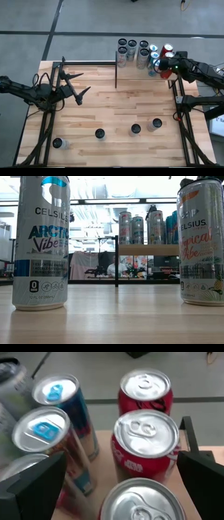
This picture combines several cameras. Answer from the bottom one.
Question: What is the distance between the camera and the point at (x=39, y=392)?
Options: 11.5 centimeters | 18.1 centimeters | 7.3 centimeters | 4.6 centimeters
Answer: 18.1 centimeters

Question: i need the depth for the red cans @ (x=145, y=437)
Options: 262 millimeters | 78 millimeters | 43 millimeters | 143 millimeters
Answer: 143 millimeters

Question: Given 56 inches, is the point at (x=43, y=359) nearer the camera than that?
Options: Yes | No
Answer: No

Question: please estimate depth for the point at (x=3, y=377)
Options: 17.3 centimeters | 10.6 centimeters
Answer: 17.3 centimeters

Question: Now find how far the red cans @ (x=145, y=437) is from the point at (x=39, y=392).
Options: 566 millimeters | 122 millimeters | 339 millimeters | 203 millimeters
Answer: 122 millimeters

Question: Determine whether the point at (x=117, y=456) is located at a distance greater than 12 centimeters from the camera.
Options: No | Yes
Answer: Yes

